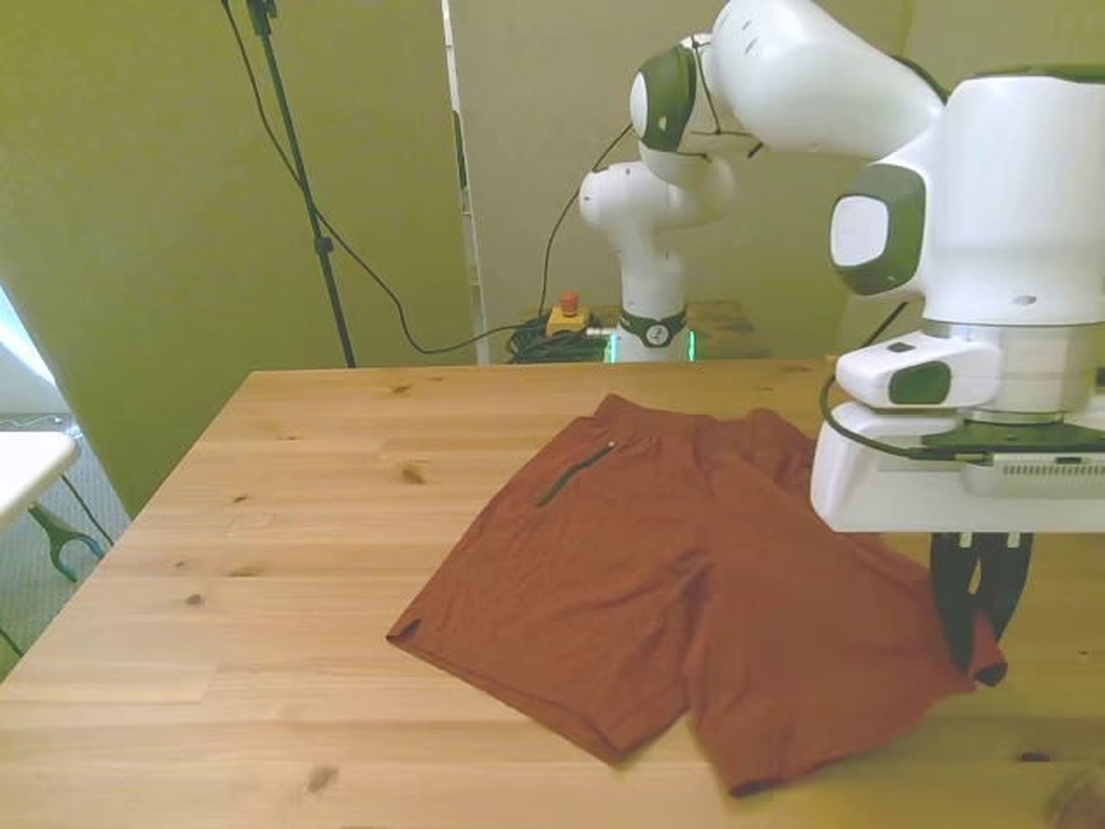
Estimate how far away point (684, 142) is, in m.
0.76
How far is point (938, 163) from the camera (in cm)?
38.5
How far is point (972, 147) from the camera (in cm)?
35.6
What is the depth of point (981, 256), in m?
0.36
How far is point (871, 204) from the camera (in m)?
0.42
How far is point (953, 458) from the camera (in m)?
0.39
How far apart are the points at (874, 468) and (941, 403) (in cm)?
5.2
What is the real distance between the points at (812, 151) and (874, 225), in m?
0.22
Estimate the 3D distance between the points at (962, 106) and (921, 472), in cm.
20.1
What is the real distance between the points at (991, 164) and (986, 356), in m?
0.10
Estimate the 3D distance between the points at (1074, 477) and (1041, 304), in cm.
11.0
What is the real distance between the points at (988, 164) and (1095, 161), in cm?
4.4
